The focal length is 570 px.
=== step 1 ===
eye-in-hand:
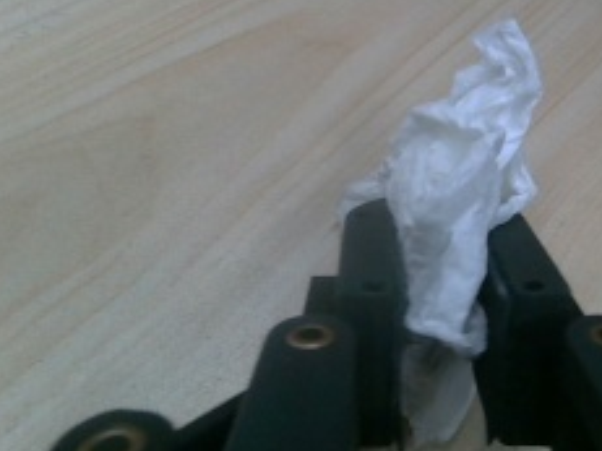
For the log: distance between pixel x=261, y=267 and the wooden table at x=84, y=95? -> distance from pixel x=261, y=267 to the wooden table at x=84, y=95 is roughly 2.4 inches
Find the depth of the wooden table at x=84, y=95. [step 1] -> The camera is separated from the wooden table at x=84, y=95 by 5.5 inches.
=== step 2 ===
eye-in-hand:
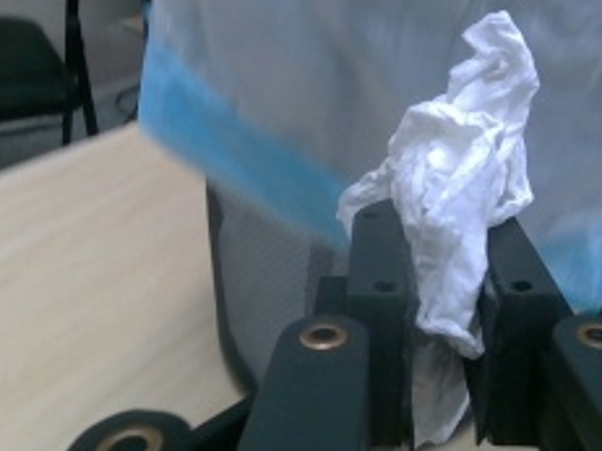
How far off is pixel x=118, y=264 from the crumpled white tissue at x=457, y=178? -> distance from the crumpled white tissue at x=457, y=178 to pixel x=118, y=264 is roughly 14.0 inches
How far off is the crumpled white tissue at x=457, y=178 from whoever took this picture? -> In this image, the depth of the crumpled white tissue at x=457, y=178 is roughly 3.5 inches.
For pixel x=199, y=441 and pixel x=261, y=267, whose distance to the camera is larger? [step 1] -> Of pixel x=199, y=441 and pixel x=261, y=267, the one farther from the camera is pixel x=261, y=267.
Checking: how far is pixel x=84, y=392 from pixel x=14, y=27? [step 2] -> The distance of pixel x=84, y=392 from pixel x=14, y=27 is about 46.3 inches.
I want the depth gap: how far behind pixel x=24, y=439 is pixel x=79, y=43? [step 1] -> Pixel x=79, y=43 sits deeper in the scene than pixel x=24, y=439, by 1.7 inches.
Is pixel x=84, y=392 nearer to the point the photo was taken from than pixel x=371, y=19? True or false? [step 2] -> False
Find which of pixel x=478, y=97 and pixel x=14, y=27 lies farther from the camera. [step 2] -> Between pixel x=14, y=27 and pixel x=478, y=97, the one that lies farther from the camera is pixel x=14, y=27.
